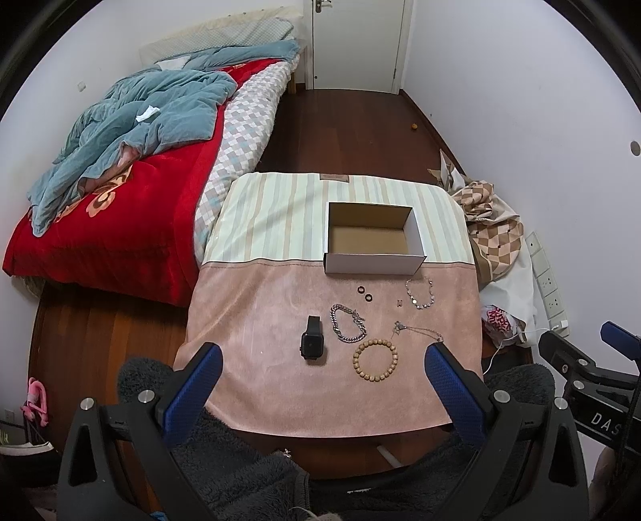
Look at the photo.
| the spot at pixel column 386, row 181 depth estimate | 59.9 cm |
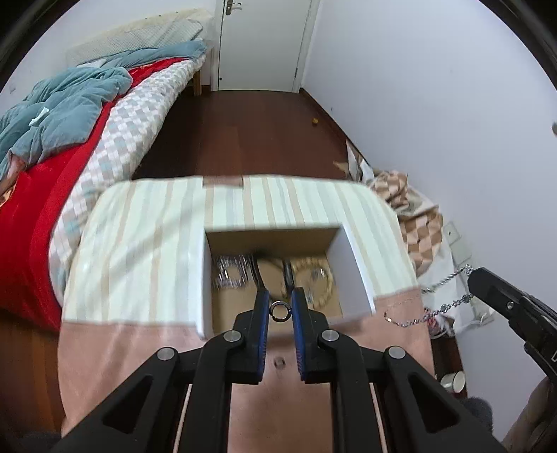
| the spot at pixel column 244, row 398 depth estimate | 18.8 cm |
